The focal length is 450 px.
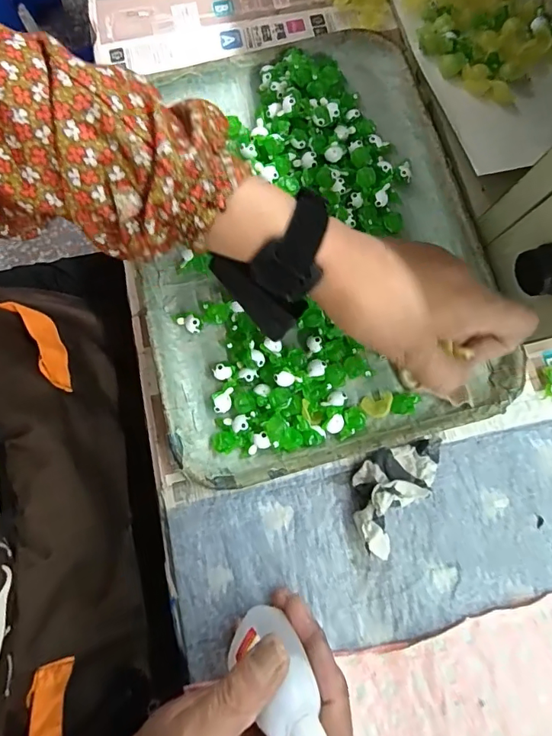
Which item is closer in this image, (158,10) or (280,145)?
(280,145)

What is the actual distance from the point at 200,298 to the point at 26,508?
7.23 inches

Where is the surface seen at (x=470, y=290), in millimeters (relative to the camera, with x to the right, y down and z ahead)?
(109, -46, 247)

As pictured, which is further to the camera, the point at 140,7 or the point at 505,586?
the point at 140,7

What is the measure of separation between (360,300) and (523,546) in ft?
0.741

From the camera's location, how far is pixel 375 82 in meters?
0.366

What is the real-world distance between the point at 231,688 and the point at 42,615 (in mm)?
143

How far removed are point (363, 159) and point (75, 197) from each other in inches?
8.87

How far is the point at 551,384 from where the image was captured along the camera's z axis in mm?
340

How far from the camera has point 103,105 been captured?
208mm

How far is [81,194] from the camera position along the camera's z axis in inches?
8.95

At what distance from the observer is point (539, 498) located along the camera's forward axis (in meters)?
0.340

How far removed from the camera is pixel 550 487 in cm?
34.1

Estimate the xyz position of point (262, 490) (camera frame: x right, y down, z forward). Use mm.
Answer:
(-9, 84, 344)

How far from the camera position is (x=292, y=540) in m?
0.340

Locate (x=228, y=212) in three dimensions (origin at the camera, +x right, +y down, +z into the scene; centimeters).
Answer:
(-2.6, -8.6, 23.2)

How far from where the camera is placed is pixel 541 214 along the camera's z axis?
0.888 ft

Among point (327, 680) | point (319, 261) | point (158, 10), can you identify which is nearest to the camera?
point (319, 261)

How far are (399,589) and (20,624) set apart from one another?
0.247 metres

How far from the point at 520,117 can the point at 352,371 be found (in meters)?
0.263

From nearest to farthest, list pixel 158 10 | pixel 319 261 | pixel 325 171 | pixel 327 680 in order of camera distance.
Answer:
pixel 319 261, pixel 327 680, pixel 325 171, pixel 158 10

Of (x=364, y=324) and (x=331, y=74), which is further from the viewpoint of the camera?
(x=331, y=74)

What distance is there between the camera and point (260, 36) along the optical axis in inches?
15.02
